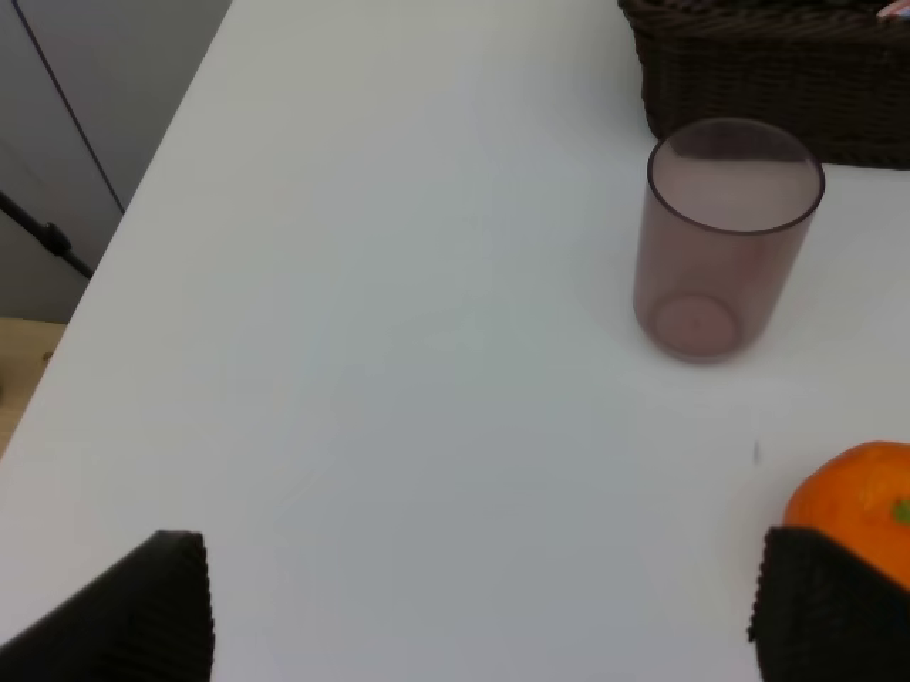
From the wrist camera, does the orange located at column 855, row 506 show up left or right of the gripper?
right

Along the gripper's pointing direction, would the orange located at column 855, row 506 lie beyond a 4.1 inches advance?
yes

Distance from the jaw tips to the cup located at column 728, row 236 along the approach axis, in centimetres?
22.5

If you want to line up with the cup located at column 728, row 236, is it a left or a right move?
right

